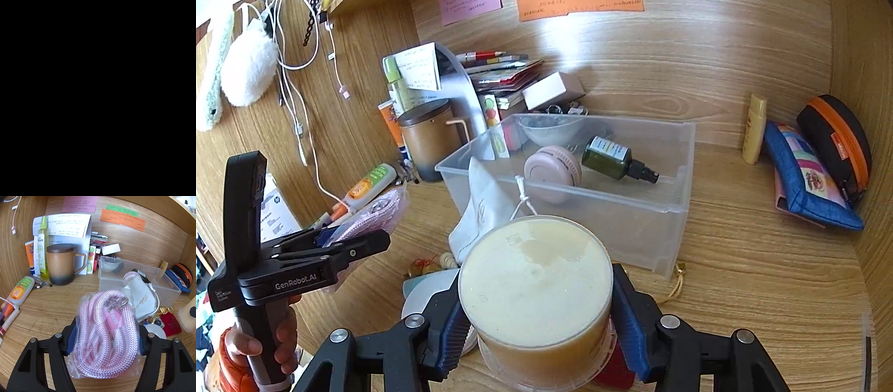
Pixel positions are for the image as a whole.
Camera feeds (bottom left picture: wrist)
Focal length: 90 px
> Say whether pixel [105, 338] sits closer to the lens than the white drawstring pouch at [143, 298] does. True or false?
true
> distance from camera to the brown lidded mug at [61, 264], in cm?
About 22.7 centimeters.
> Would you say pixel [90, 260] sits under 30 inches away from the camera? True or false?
true
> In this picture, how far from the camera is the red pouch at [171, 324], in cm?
It's 18.0 centimeters away.
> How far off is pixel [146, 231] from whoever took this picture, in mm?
Roughly 323 millimeters.
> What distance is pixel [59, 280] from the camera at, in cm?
25.6 centimeters.
